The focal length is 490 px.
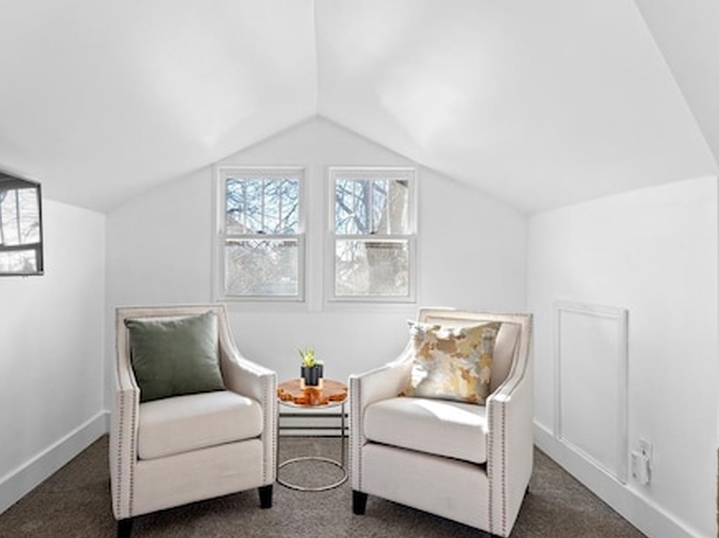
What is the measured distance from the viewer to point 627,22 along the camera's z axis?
161 centimetres

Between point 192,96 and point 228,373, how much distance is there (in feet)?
4.78

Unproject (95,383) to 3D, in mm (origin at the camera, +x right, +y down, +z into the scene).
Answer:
(-1789, 775, 3164)

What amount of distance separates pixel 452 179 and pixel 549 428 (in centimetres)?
175

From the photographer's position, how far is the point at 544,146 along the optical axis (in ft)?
8.16

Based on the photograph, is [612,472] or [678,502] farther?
[612,472]

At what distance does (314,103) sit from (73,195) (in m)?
1.59

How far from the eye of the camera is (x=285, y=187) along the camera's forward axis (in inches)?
140

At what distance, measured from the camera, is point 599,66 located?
181 cm

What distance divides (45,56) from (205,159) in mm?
1645

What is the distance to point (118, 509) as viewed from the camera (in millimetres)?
1941

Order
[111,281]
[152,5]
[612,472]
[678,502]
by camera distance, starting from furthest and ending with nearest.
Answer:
1. [111,281]
2. [612,472]
3. [678,502]
4. [152,5]

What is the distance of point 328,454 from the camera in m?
3.05

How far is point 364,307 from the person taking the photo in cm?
348

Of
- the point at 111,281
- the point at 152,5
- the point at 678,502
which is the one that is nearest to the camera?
the point at 152,5

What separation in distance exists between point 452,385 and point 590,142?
1264 mm

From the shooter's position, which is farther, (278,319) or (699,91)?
(278,319)

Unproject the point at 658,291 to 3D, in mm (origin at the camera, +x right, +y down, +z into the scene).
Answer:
(1276, 97, 2231)

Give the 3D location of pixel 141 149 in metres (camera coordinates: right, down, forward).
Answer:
(-1.21, -0.66, 2.62)

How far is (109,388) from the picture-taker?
328 centimetres

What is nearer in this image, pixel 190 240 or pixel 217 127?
pixel 217 127

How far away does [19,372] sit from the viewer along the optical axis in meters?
2.33

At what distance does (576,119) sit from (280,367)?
2.35 m
